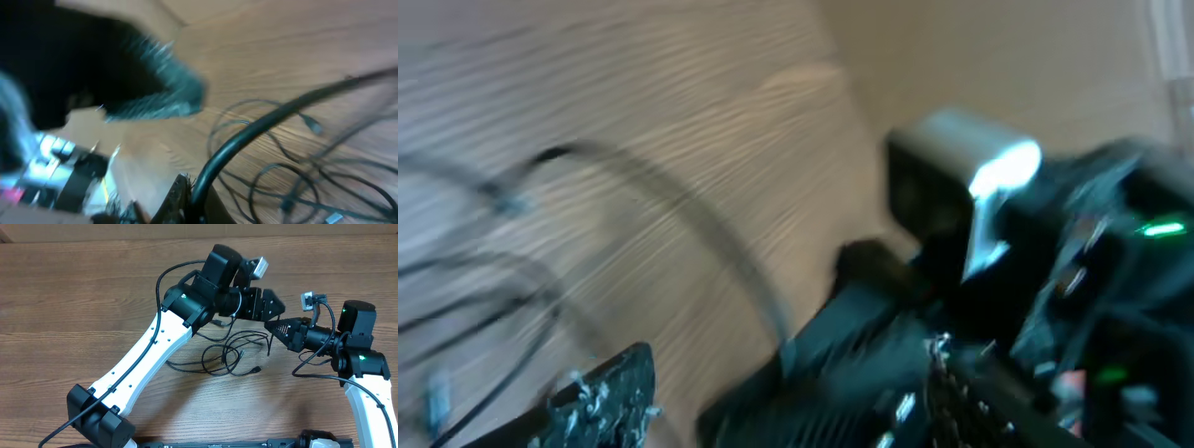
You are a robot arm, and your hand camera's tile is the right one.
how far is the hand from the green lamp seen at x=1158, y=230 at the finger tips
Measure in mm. 150
